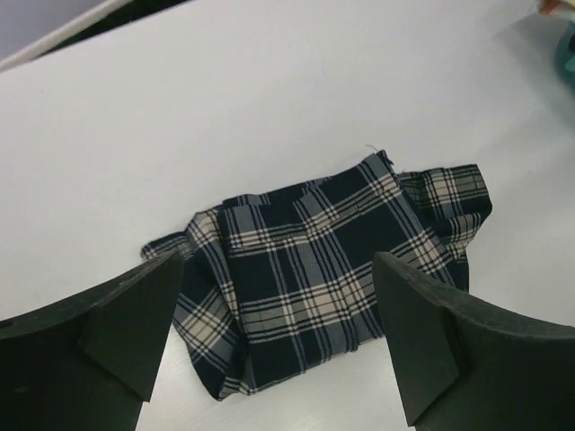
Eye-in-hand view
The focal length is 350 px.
Q1. Depth check: is the spot at pixel (99, 350) in front of the spot at pixel (301, 314) from the camera's point of view? Return a boolean.
A1. true

Q2. Report the depth value at the spot at pixel (330, 147). Report lengths in meters. Just the number.
A2. 0.454

Q3. distance from camera to the spot at pixel (544, 112)? Report lengths in meters. Just the number.
A3. 0.490

Q4. Distance of the spot at pixel (517, 329) relative to the spot at pixel (544, 112)? Report lengths in meters. Just the number.
A4. 0.557

